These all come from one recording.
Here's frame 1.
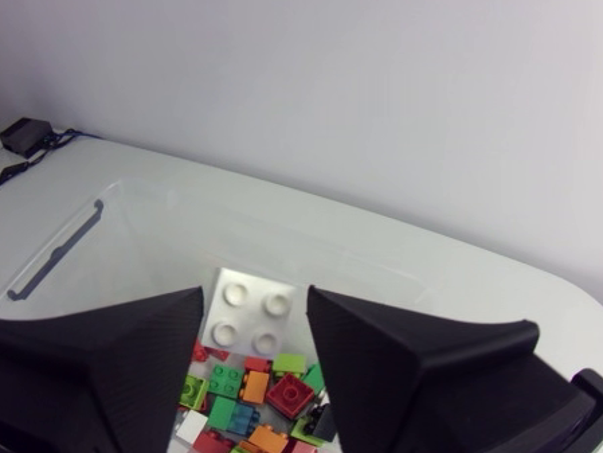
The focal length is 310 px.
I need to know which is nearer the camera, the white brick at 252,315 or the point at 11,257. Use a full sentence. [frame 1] Weighing the white brick at 252,315 against the point at 11,257 for camera distance, the nearer is the white brick at 252,315.
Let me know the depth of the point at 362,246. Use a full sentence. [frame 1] From where the picture was taken, the point at 362,246 is about 432 mm away.
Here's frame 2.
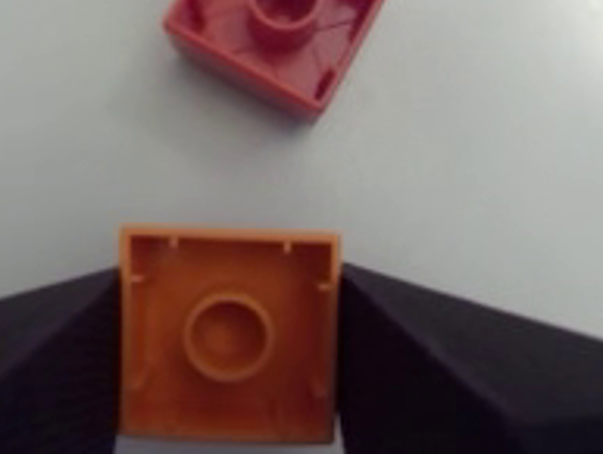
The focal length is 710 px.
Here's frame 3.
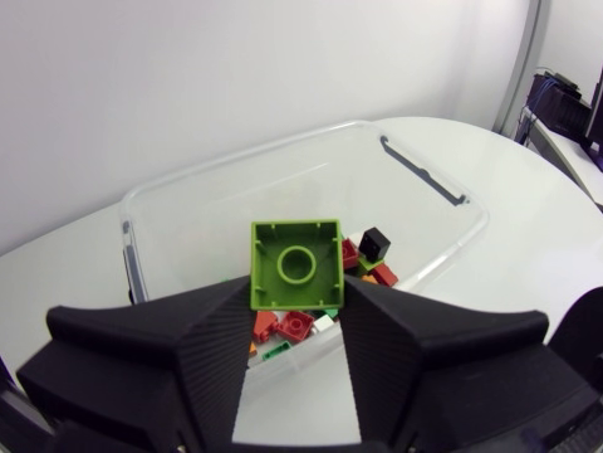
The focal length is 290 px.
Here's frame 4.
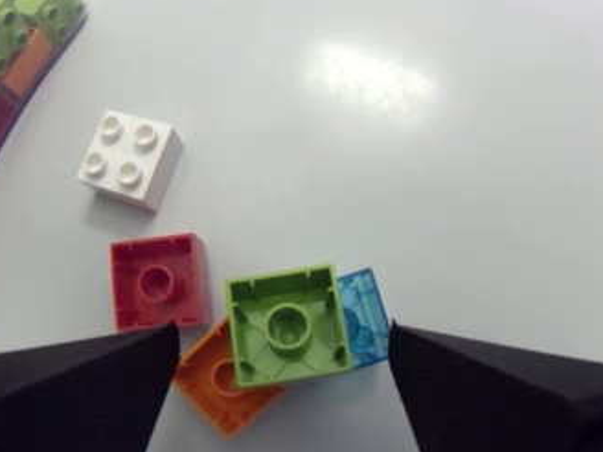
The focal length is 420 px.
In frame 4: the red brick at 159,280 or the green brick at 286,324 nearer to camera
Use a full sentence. Of the red brick at 159,280 and the green brick at 286,324, the lower depth value goes to the green brick.
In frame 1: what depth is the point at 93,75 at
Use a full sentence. The distance from the camera to the point at 93,75 is 495 mm.
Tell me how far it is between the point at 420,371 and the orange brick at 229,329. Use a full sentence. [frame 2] Measured in 3D, the distance from the point at 420,371 to the orange brick at 229,329 is 41 mm.
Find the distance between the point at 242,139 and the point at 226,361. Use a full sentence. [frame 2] The distance separating the point at 242,139 and the point at 226,361 is roughly 50 mm.
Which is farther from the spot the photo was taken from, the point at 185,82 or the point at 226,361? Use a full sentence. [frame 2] Of the two, the point at 185,82 and the point at 226,361, the farther is the point at 185,82.
